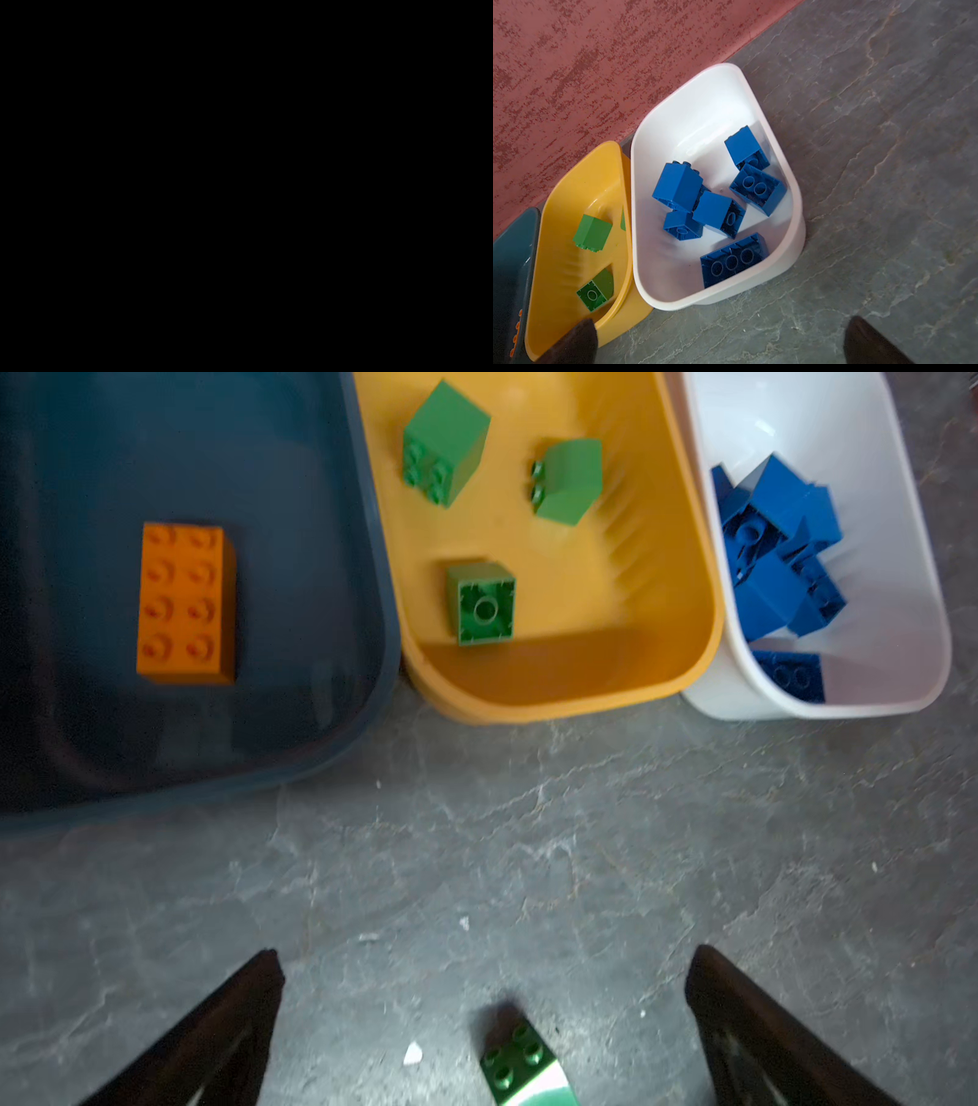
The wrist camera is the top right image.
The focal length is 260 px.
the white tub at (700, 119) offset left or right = left by 2 cm
